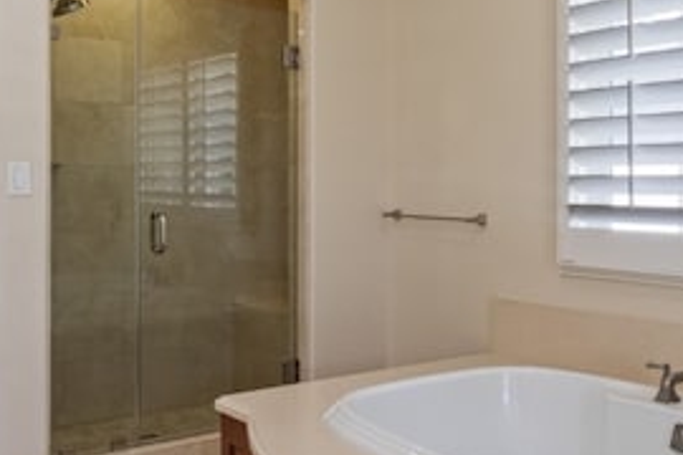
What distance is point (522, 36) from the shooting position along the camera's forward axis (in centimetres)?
327

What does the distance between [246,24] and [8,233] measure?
1.31m

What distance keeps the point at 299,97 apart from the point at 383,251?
80 centimetres

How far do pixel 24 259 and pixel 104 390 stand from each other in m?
0.69

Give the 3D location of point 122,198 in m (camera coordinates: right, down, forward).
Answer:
(-0.86, -0.13, 3.77)

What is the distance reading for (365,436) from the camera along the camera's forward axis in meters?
2.33

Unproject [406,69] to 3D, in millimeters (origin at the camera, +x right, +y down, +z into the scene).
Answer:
(297, -720, 3958)

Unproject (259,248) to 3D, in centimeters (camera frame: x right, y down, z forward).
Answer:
(-35, 9, 403)

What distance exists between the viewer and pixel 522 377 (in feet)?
9.57

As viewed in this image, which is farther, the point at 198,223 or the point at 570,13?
the point at 198,223

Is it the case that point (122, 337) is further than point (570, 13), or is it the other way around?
point (122, 337)

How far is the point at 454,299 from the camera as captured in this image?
12.1 feet

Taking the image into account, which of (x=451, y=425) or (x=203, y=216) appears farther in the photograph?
(x=203, y=216)

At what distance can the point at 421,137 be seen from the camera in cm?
386

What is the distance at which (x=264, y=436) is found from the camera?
247 centimetres

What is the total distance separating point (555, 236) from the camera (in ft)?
10.3

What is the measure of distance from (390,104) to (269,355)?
1.25 meters

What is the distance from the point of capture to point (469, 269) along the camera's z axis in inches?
142

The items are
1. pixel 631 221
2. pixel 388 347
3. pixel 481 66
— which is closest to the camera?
pixel 631 221

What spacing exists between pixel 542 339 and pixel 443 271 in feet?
2.24

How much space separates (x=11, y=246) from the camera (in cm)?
336

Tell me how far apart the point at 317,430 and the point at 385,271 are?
5.56ft

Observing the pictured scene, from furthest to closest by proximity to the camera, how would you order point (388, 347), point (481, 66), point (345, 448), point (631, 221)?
point (388, 347)
point (481, 66)
point (631, 221)
point (345, 448)
